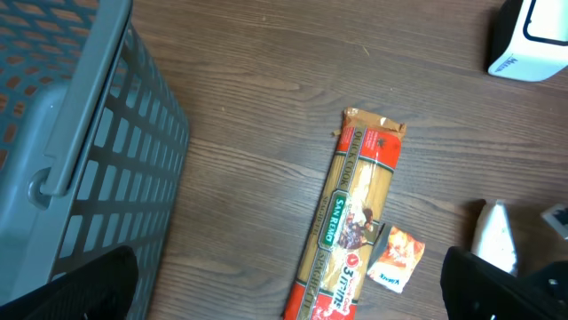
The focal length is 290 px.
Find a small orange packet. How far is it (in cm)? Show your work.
Position in the image: (397, 253)
Edge pixels: (379, 283), (407, 233)
Size in pixels = sqrt((407 - 379)**2 + (283 - 233)**2) = 57 px
Physical size ~ 7.5 cm
Distance = focal length * physical size / size in pixels = 290 * 7.5 / 57 = 38.2 cm
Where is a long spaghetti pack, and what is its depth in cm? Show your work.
Position in the image: (343, 232)
Edge pixels: (316, 212), (378, 231)
Size in pixels = sqrt((378 - 316)**2 + (231 - 212)**2) = 65 px
Physical size ~ 8.5 cm
Distance = focal length * physical size / size in pixels = 290 * 8.5 / 65 = 37.9 cm
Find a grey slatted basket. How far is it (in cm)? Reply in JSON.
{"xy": [95, 125], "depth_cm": 16.3}
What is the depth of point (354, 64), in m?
0.45
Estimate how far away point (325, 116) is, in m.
0.43
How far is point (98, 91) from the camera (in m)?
0.16
